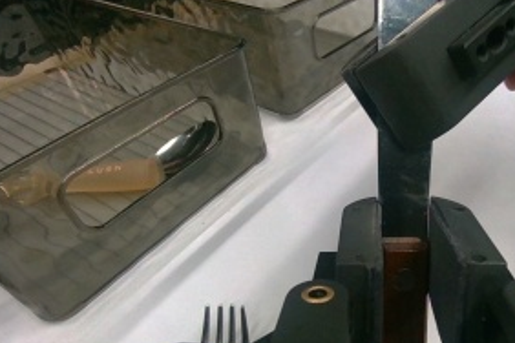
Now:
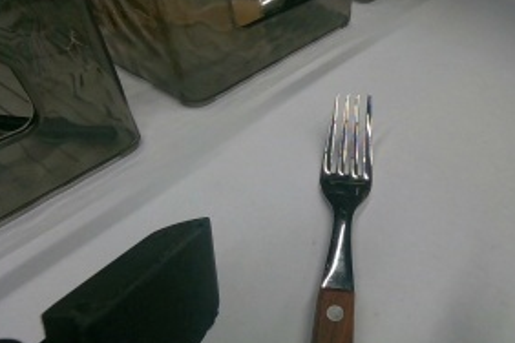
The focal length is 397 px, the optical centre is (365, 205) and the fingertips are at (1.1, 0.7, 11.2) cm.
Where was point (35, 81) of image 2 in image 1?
out of view
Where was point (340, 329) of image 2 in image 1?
out of view
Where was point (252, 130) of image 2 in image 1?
out of view
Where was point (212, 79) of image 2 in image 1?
[67, 291]
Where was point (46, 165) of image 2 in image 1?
out of view
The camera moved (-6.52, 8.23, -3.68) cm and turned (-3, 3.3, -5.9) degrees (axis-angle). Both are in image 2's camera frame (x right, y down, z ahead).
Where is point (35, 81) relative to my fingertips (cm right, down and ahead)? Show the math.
Same point in image 1: out of view, so can't triangulate
Estimated depth: about 14.0 cm
Right of the camera: about -11.8 cm
Down from the camera: about -4.4 cm
Offset = (right, down, depth) - fingertips = (-11.8, -4.4, 14.0) - (1.1, 0.7, 11.2) = (-12.9, -5.1, 2.8) cm
If I closed now, would that point be between the fingertips? no
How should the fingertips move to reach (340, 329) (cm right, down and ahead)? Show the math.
Same point in image 1: out of view, so can't triangulate
Estimated depth: about 13.1 cm
Right of the camera = (x - centre x) * depth / focal length = (340 - 365) * 13.1 / 397 = -0.8 cm
Down from the camera = (y - centre y) * depth / focal length = (329 - 205) * 13.1 / 397 = 4.1 cm
Offset = (right, down, depth) - fingertips = (-0.8, 4.1, 13.1) - (1.1, 0.7, 11.2) = (-1.9, 3.4, 1.9) cm
If I closed now, would that point be between the fingertips? no
